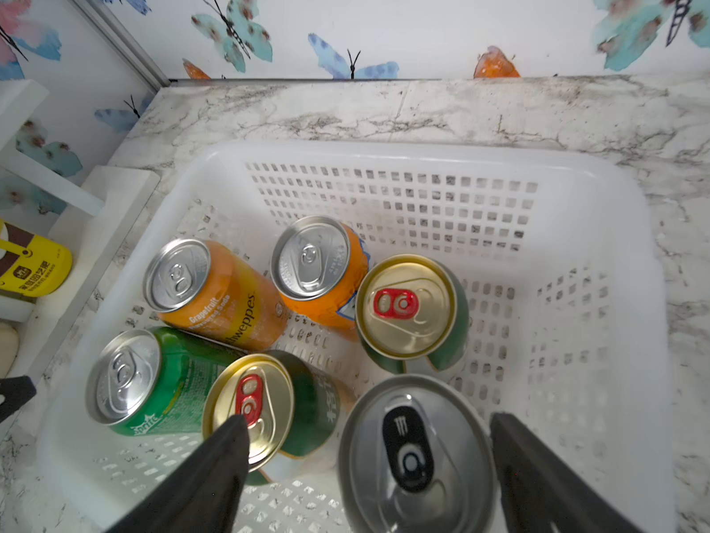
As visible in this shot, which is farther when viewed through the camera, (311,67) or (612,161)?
(311,67)

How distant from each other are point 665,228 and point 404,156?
0.745ft

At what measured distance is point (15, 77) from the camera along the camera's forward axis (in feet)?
1.525

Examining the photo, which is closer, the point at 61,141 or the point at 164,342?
the point at 164,342

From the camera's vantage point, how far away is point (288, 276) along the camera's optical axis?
0.610 ft

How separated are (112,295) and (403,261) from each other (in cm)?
22.9

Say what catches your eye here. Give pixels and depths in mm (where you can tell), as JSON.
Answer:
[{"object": "bright green can", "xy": [141, 382], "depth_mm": 185}, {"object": "white basket", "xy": [396, 152]}, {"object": "slim silver can", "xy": [415, 451], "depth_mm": 99}]

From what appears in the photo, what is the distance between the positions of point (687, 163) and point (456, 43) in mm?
260

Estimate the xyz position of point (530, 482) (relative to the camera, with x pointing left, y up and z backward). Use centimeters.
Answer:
(-4.5, -5.2, -7.6)

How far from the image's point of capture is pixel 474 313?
25.5cm

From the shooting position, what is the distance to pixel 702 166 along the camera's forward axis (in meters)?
0.250

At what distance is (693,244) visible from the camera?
0.229 m

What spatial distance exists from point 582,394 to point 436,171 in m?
0.152

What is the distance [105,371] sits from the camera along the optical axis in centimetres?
19.7

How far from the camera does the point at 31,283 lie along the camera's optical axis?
0.387 meters

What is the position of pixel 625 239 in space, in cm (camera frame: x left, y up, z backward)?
(-14.2, 1.3, -15.2)

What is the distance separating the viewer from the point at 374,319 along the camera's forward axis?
16.0 cm

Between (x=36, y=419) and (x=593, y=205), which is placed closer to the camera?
(x=593, y=205)
